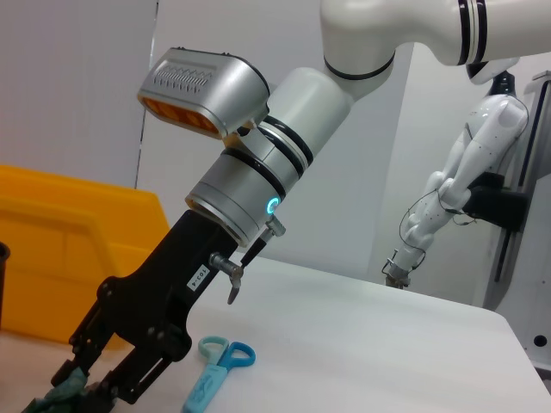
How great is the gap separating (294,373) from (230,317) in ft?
0.41

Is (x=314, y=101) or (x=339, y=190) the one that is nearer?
(x=314, y=101)

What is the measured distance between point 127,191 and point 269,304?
21.8cm

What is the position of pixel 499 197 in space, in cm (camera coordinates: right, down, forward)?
(86.4, -4.2, 198.9)

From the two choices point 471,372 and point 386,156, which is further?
point 386,156

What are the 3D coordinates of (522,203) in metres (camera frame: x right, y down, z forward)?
(0.945, -0.019, 1.985)

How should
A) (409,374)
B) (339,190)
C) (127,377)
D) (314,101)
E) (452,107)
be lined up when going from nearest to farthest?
(127,377), (314,101), (409,374), (339,190), (452,107)

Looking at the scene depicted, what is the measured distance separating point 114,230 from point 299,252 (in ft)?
1.20

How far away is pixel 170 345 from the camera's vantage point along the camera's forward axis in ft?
1.08

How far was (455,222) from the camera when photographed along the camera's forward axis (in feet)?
8.21

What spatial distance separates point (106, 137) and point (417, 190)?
1.98 metres

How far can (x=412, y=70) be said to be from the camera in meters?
2.42

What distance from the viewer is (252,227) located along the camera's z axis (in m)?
0.38

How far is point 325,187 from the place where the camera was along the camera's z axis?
826 mm

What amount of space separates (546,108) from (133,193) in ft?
5.95

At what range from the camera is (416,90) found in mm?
2436

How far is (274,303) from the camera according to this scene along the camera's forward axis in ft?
2.10

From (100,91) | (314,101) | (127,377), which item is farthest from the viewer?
(100,91)

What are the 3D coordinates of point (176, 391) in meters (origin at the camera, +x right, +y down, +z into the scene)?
(-0.072, 0.142, 0.411)

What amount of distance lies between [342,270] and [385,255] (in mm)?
1803

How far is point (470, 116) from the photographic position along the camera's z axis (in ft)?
6.62

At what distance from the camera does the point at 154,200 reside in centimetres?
54.5
